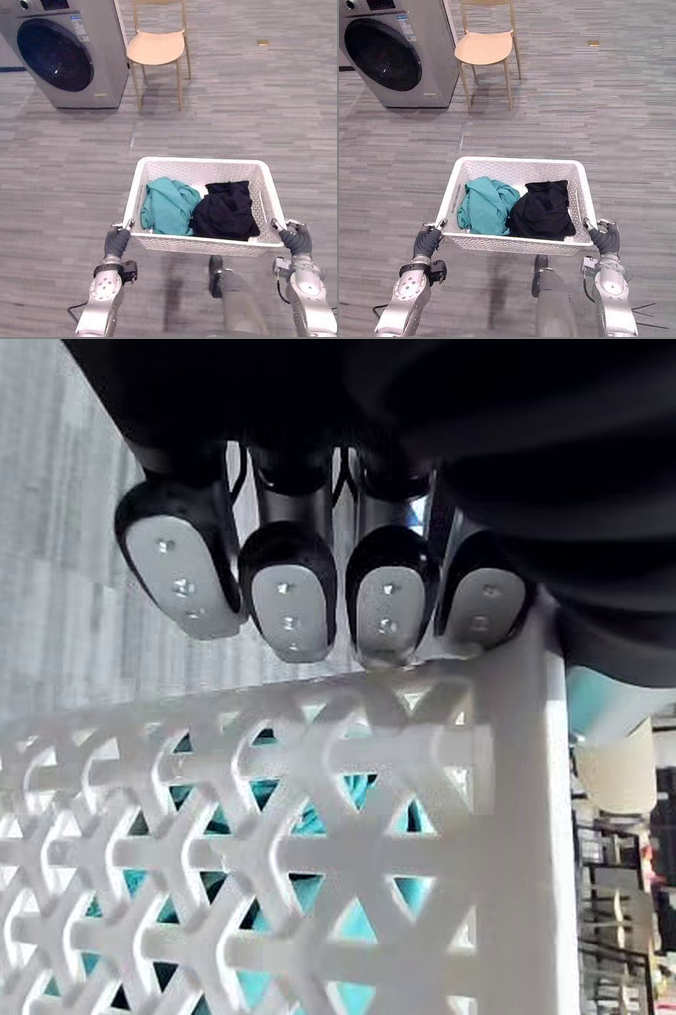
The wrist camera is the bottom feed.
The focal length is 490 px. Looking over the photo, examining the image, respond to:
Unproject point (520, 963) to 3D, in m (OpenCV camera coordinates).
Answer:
(0.032, 0.050, 0.082)

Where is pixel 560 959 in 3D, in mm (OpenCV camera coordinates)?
(37, 47, 77)

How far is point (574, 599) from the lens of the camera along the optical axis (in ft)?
0.227

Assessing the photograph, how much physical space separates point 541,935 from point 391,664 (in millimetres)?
62

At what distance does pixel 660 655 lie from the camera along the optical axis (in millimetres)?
72

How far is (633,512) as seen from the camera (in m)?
0.046

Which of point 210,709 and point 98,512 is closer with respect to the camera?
point 210,709

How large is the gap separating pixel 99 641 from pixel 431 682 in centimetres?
77.4

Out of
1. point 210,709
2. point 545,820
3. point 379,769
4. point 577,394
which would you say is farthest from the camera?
point 210,709

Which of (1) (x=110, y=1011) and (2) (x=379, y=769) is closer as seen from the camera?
(2) (x=379, y=769)

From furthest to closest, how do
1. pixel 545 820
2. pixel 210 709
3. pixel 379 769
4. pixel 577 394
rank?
pixel 210 709, pixel 379 769, pixel 545 820, pixel 577 394

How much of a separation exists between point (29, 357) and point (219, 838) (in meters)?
0.851

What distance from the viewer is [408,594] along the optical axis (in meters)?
0.095

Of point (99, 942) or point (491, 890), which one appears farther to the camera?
point (99, 942)

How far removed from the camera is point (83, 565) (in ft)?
2.527

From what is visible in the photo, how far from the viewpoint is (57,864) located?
6.60 inches

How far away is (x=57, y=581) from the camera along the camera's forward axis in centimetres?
74.0

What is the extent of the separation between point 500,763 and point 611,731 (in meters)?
0.030

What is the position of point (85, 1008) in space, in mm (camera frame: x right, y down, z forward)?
(-70, 92, 147)

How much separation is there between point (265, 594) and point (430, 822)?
5.9cm

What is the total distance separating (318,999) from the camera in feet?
0.349

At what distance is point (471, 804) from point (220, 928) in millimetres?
72

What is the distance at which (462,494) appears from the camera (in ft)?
0.201
